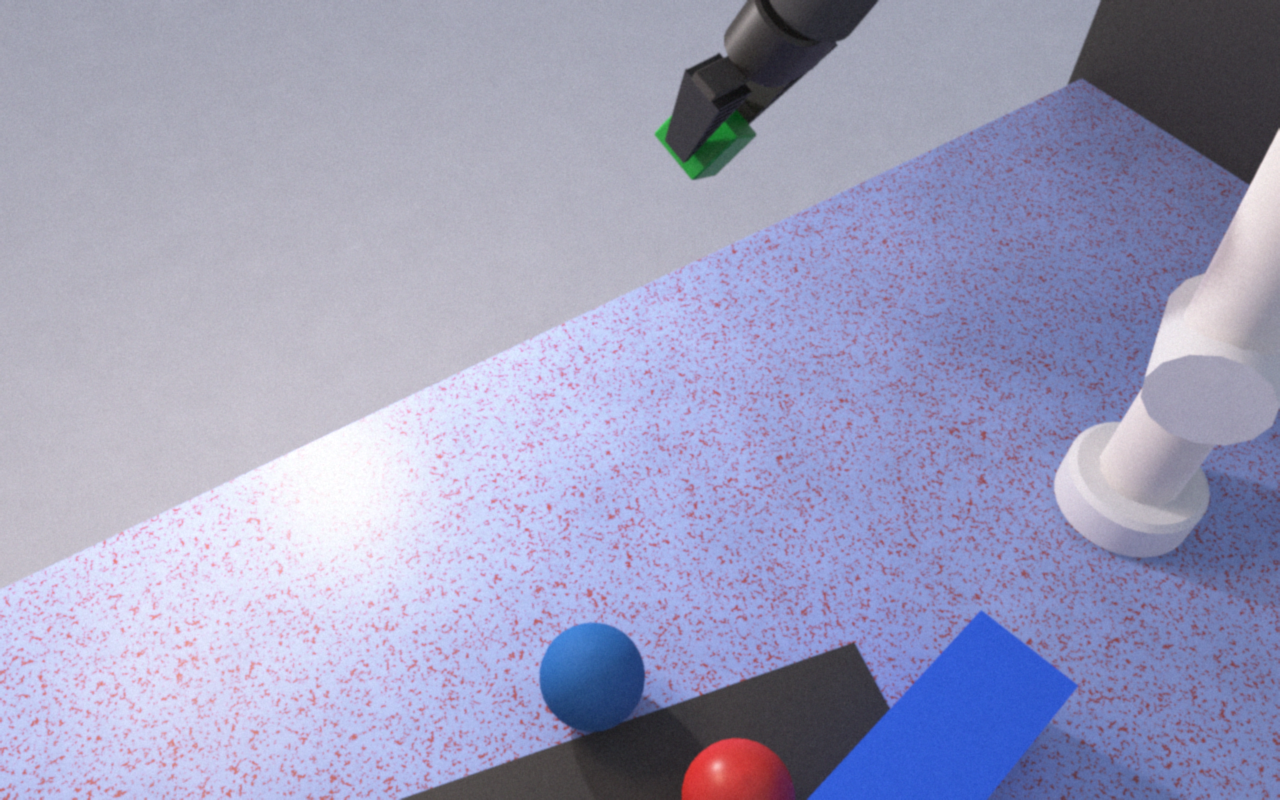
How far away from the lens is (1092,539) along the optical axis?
2.186 ft

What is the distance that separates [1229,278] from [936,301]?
11.24 inches

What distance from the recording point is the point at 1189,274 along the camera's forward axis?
2.721 feet

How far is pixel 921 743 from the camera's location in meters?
0.518

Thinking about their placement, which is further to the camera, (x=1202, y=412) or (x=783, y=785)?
(x=1202, y=412)

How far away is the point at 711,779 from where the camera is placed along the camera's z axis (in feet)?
1.698

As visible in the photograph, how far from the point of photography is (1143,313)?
31.54 inches

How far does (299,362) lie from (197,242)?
323mm

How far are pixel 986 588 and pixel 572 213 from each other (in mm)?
1235

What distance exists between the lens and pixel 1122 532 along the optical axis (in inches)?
25.50

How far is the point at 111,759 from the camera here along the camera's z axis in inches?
22.37

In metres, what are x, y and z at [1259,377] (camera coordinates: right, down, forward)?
(0.310, -0.011, 0.537)

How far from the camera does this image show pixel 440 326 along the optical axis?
1.597 metres

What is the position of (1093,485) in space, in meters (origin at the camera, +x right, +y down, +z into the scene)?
(0.278, 0.052, 0.657)

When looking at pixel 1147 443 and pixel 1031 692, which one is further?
pixel 1147 443

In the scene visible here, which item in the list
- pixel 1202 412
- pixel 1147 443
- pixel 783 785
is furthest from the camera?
pixel 1147 443

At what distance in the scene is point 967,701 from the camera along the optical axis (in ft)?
1.746

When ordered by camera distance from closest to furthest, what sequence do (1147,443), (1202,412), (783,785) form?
(783,785) → (1202,412) → (1147,443)

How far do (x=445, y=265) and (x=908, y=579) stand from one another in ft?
3.851

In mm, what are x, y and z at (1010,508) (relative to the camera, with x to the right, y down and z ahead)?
(237, 69, 687)

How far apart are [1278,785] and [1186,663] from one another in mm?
75

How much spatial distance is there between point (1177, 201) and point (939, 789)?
59.7 cm

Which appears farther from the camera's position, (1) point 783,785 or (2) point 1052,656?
(2) point 1052,656
